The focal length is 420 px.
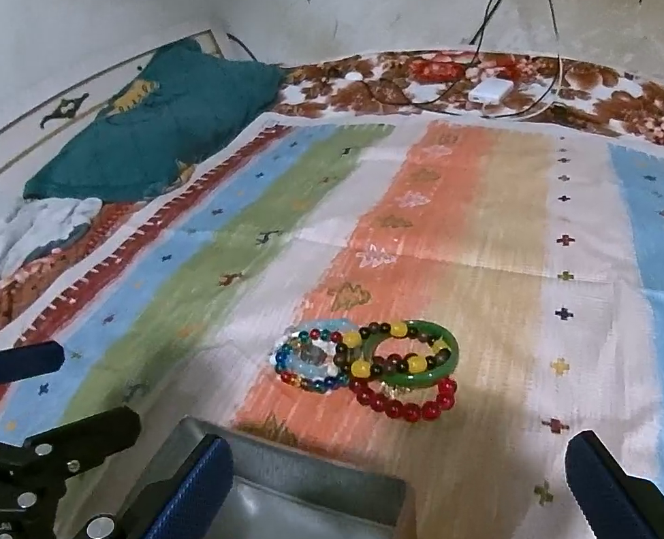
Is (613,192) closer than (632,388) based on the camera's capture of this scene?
No

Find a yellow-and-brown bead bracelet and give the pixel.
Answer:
(384, 358)

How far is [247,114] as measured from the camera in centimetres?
90.5

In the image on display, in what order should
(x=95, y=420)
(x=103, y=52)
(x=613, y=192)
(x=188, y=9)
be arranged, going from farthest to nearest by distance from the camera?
(x=188, y=9) → (x=103, y=52) → (x=613, y=192) → (x=95, y=420)

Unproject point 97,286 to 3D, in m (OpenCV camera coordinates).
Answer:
(-0.323, 0.011, 0.508)

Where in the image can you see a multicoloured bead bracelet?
(309,361)

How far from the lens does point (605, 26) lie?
72.5cm

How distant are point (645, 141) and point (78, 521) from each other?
3.162ft

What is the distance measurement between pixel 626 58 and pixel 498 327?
0.908m

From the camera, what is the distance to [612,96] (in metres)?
0.708

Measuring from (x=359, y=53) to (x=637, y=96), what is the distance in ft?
2.429

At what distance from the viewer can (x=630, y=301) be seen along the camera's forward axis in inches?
12.23

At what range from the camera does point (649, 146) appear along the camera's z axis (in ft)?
1.905

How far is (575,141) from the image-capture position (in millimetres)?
613

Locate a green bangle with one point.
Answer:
(453,362)

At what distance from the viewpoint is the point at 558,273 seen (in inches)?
14.30

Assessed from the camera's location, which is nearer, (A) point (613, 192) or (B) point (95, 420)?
(B) point (95, 420)

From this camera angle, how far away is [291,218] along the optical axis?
533 millimetres

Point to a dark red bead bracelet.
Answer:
(408, 409)

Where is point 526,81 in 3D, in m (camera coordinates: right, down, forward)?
(0.429, -0.461, 0.841)
